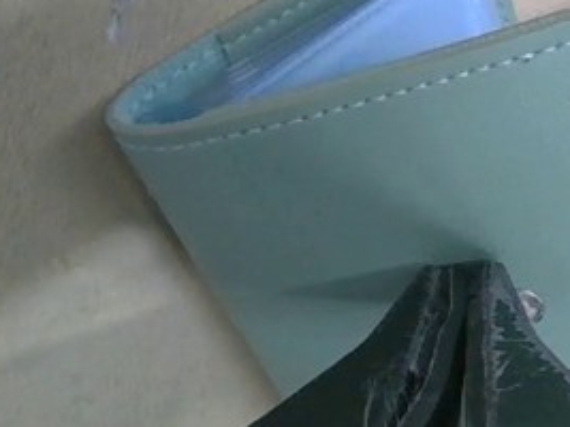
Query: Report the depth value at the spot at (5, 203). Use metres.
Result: Maybe 0.149 metres.
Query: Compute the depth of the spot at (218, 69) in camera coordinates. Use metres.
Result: Roughly 0.158 metres from the viewpoint.
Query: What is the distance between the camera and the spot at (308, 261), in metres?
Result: It's roughly 0.152 metres from the lens.
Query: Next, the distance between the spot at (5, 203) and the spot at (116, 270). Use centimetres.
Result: 2.2 centimetres or so.
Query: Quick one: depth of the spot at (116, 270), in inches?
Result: Maybe 6.4 inches.
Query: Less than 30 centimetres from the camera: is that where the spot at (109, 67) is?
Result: Yes.
